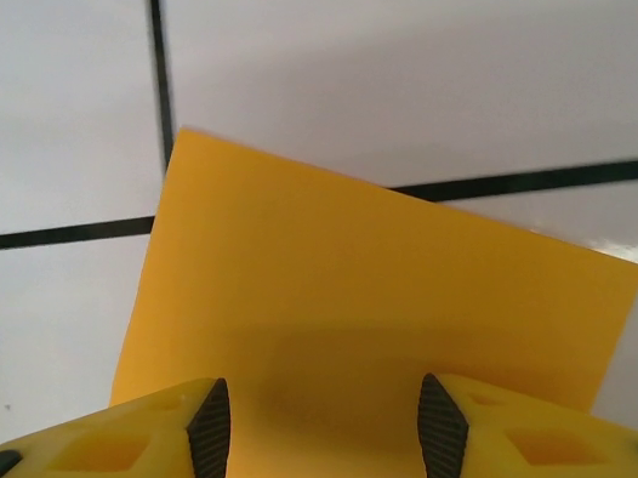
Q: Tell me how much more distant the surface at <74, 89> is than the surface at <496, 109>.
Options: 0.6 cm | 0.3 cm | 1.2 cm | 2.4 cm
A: 2.4 cm
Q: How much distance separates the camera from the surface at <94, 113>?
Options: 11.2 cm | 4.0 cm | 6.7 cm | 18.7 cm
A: 11.2 cm
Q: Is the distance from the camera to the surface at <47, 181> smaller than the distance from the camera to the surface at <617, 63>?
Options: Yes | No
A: No
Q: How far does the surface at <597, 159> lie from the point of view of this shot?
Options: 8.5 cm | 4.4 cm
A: 8.5 cm
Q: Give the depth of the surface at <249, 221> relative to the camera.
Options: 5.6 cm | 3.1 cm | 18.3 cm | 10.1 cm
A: 10.1 cm
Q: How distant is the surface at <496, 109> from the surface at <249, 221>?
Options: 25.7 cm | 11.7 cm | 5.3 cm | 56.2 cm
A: 5.3 cm
